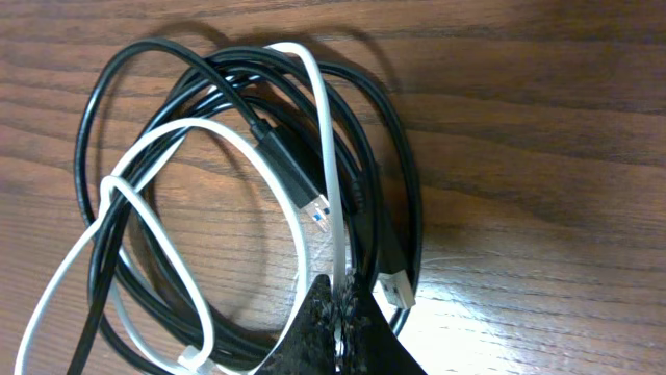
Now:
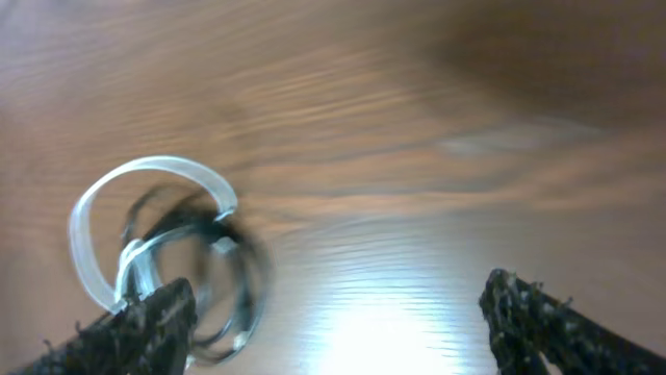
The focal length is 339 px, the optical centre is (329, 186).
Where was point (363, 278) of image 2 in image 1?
out of view
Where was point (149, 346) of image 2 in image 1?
on the gripper
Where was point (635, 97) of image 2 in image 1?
out of view
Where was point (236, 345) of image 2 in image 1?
out of view
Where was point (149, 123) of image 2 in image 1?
out of view
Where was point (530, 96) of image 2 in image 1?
out of view
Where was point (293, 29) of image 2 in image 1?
out of view
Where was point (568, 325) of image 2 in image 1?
on the gripper
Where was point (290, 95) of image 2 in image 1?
out of view
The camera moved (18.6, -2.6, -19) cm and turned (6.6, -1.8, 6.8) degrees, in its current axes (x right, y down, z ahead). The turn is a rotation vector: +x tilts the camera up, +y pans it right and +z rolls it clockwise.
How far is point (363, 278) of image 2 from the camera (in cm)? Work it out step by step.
In image 1: out of view, so can't triangulate
Depth by eye ≈ 23.8 cm
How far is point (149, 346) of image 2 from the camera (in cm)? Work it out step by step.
In image 1: it moves with the camera, so can't triangulate
Depth by eye ≈ 7.6 cm
